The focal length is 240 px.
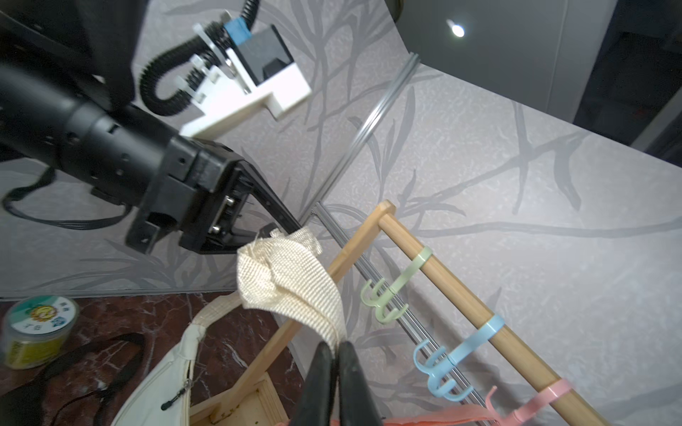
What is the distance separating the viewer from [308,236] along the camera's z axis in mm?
195

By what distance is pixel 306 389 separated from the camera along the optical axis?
69 mm

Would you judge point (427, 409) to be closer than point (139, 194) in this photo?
No

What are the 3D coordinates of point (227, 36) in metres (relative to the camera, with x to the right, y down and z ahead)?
(-0.068, -0.108, 0.155)

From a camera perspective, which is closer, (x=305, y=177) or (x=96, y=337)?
(x=96, y=337)

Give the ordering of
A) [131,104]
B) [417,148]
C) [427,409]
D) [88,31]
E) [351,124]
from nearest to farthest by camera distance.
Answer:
1. [88,31]
2. [131,104]
3. [427,409]
4. [417,148]
5. [351,124]

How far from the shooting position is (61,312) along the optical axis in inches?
16.98

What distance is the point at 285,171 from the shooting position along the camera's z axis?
2.438ft

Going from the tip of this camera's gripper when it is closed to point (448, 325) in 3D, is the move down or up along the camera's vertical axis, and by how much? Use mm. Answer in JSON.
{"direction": "down", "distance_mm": 204}

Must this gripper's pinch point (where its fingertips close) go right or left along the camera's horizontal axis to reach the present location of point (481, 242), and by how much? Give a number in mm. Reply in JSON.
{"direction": "right", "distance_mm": 360}

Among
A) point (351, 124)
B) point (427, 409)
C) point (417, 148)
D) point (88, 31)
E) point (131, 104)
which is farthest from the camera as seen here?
point (351, 124)

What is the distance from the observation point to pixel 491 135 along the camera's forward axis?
1.977ft

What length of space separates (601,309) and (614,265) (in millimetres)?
81

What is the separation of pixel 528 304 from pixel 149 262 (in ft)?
3.100

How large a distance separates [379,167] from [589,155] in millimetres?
476

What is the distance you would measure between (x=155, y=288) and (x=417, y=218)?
2.627ft

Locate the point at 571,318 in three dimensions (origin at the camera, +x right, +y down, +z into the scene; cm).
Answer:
(46.9, 19.1, 47.1)

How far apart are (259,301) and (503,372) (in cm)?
64.6

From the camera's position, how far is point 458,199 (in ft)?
2.053

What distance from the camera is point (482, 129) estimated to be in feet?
2.024

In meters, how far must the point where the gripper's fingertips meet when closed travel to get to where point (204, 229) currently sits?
0.115

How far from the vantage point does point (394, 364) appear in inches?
25.53

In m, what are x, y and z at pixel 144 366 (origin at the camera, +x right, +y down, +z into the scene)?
(-0.411, 0.309, 0.521)

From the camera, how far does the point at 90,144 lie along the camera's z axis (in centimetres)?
13.6

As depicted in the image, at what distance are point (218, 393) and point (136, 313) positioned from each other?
0.274 m

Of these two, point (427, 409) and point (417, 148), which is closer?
point (427, 409)

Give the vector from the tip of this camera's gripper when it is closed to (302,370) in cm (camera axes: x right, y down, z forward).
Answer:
(-10.0, 42.5, 68.8)
